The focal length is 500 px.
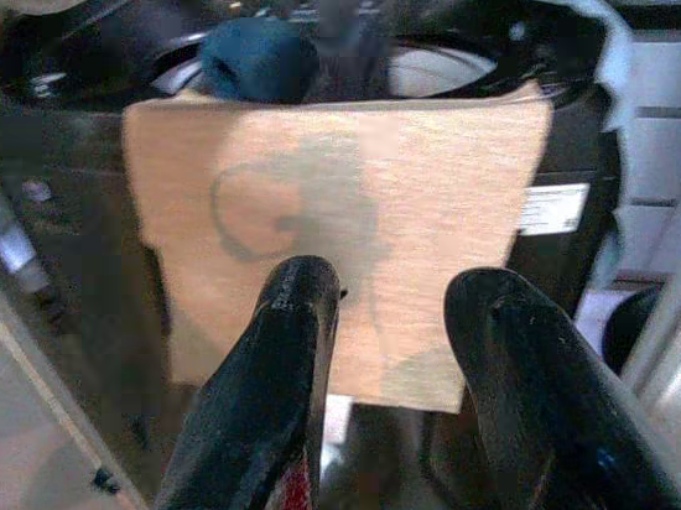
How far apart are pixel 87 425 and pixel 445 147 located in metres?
0.55

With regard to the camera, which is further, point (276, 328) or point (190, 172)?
point (190, 172)

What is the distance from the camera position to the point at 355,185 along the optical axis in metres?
0.38

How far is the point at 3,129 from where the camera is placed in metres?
0.42

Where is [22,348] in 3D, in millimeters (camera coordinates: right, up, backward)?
(-333, -98, -538)

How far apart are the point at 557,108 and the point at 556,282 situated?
15.7 cm

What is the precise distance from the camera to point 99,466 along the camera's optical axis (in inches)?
26.75

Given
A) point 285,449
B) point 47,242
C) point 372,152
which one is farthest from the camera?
point 47,242

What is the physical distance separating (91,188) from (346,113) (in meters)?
0.24

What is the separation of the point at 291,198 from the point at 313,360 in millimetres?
338

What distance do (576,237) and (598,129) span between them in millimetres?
91

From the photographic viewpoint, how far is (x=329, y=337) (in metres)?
0.09

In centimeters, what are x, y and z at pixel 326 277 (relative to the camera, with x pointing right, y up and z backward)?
(-0.3, -0.4, -9.7)

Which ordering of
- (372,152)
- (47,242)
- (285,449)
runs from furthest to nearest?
(47,242), (372,152), (285,449)

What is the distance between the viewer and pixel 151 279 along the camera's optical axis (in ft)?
1.62

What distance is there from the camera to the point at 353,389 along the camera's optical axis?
1.627 ft

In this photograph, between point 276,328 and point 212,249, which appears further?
point 212,249

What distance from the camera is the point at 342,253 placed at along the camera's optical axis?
1.360 feet

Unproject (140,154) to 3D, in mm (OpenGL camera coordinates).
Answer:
(-155, 79, -395)

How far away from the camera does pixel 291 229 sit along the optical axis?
0.41 metres

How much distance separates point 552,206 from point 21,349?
1.769 ft

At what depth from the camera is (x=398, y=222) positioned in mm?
393

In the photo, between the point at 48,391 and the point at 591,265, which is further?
the point at 48,391
